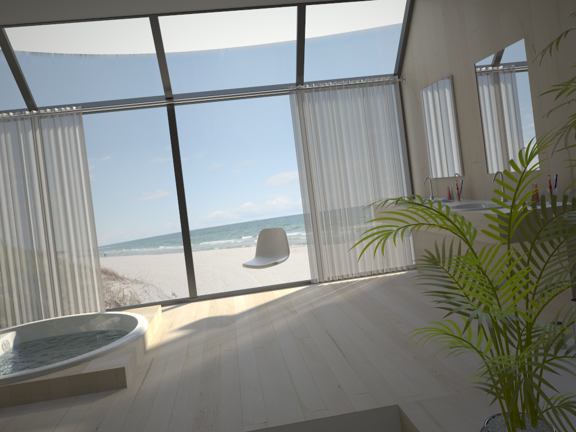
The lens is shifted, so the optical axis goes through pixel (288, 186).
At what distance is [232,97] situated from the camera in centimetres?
510

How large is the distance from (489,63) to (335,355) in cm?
237

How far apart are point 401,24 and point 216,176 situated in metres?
7.27

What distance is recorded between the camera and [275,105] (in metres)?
15.5

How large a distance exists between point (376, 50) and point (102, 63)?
815cm

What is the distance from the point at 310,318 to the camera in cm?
397

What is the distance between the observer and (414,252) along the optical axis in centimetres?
535

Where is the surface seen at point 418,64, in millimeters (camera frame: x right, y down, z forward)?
(1293, -1197, 4921)

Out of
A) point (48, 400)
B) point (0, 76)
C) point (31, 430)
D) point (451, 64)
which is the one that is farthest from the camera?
point (0, 76)

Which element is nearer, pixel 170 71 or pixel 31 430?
pixel 31 430

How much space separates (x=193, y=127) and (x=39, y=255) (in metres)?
10.7

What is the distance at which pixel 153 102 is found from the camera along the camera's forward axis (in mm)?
5006

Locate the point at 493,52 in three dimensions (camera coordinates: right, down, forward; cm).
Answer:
(149, -97, 360)

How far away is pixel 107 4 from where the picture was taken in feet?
13.6

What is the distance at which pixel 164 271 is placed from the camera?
49.1 ft

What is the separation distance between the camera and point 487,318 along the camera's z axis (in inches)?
53.9

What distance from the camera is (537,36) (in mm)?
3104

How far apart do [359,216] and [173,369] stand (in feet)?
8.79

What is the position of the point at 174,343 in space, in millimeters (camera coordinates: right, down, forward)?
(-856, 1182, 3742)

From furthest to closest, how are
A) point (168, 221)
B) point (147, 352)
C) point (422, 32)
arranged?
point (168, 221) → point (422, 32) → point (147, 352)

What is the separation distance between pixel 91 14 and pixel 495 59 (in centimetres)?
334

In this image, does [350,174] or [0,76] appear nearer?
[350,174]

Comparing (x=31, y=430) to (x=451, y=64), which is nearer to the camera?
(x=31, y=430)
